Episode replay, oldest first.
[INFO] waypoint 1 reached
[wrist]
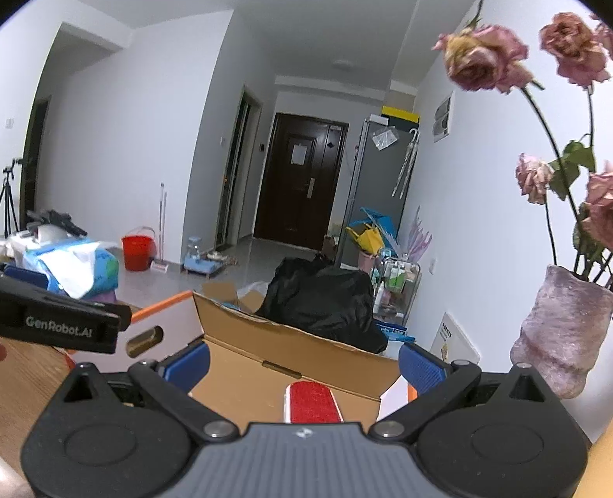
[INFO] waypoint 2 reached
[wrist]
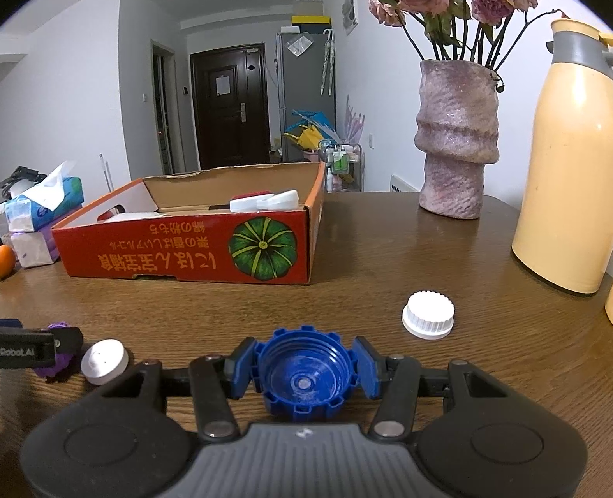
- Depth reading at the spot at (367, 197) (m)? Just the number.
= 0.49
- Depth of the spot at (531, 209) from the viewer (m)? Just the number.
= 0.25
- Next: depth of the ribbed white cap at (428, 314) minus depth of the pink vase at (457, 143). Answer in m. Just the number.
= -0.15
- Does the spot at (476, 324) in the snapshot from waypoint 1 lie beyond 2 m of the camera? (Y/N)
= N.
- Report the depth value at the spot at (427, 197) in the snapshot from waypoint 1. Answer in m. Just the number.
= 1.98
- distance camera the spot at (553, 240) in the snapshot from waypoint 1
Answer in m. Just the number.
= 0.27
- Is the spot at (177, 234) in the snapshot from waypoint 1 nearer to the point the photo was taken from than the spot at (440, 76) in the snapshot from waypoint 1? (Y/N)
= N.
